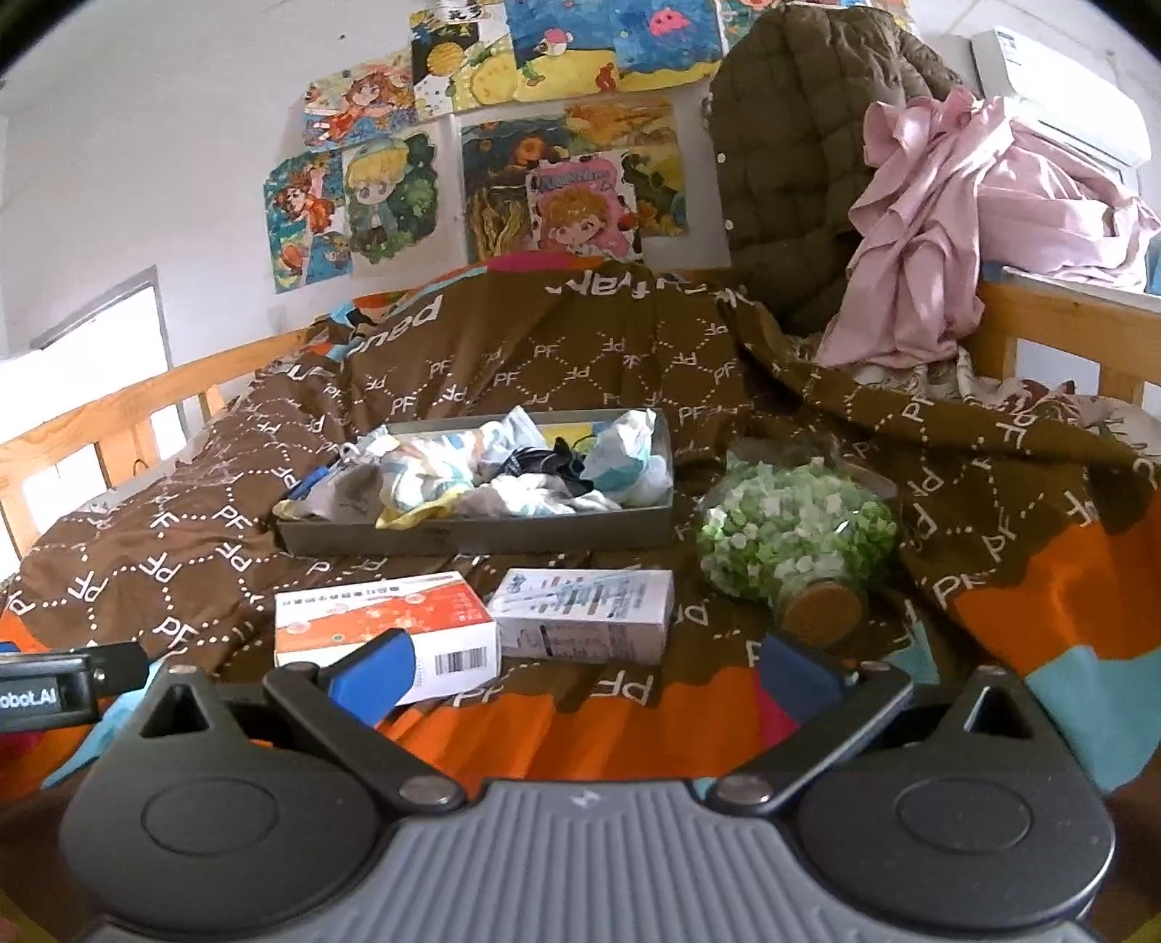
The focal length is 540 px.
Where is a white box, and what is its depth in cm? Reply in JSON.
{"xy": [588, 614], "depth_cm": 31.5}
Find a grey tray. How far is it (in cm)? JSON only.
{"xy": [472, 534], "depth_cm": 41.5}
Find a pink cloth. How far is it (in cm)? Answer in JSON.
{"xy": [966, 240], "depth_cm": 42.1}
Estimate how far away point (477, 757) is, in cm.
23.7
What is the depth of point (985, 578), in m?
0.220
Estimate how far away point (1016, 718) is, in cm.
5.9
